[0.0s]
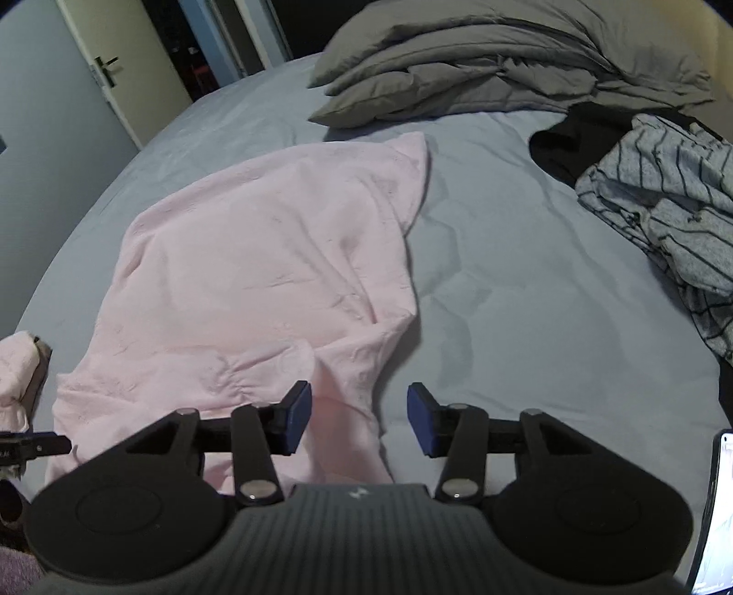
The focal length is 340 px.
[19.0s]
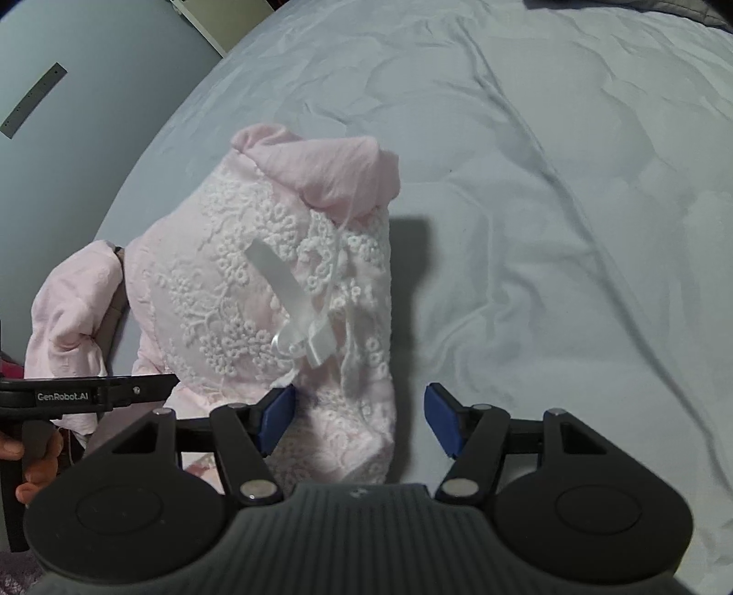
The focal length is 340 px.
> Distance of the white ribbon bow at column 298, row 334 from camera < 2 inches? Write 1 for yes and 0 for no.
0
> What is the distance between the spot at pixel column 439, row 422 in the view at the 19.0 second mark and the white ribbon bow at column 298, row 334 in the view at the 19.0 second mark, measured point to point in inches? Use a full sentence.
The segment joining the spot at pixel column 439, row 422 in the view at the 19.0 second mark and the white ribbon bow at column 298, row 334 in the view at the 19.0 second mark has a length of 2.4 inches.
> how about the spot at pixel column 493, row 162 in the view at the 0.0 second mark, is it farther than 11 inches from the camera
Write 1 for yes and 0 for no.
1
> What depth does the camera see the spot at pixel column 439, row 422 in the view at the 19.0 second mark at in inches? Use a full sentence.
From the lens, the spot at pixel column 439, row 422 in the view at the 19.0 second mark is about 4.3 inches away.
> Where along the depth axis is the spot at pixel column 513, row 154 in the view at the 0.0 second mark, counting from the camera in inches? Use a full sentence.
The spot at pixel column 513, row 154 in the view at the 0.0 second mark lies at roughly 15.8 inches from the camera.
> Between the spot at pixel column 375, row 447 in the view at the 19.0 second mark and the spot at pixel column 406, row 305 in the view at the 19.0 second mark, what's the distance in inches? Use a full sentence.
distance from the spot at pixel column 375, row 447 in the view at the 19.0 second mark to the spot at pixel column 406, row 305 in the view at the 19.0 second mark is roughly 3.7 inches
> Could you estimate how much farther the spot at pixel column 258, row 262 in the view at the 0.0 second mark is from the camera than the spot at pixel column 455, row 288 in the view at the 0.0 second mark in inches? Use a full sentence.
The distance from the camera to the spot at pixel column 258, row 262 in the view at the 0.0 second mark exceeds that to the spot at pixel column 455, row 288 in the view at the 0.0 second mark by 1.9 inches.
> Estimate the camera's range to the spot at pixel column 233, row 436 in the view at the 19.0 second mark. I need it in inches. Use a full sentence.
Seen from the camera, the spot at pixel column 233, row 436 in the view at the 19.0 second mark lies at a depth of 3.0 inches.
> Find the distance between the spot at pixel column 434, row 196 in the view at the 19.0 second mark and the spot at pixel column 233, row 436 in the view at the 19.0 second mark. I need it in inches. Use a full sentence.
In the real scene, the spot at pixel column 434, row 196 in the view at the 19.0 second mark and the spot at pixel column 233, row 436 in the view at the 19.0 second mark are separated by 7.6 inches, point to point.
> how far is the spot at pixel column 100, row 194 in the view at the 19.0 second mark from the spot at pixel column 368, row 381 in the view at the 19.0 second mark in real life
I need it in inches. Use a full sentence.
Taking depth into account, the spot at pixel column 368, row 381 in the view at the 19.0 second mark and the spot at pixel column 100, row 194 in the view at the 19.0 second mark are 64.7 inches apart.
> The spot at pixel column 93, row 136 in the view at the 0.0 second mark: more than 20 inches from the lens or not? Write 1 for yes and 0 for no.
1
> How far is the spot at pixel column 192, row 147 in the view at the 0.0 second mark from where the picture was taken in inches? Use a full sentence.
The spot at pixel column 192, row 147 in the view at the 0.0 second mark lies at roughly 30.4 inches from the camera.
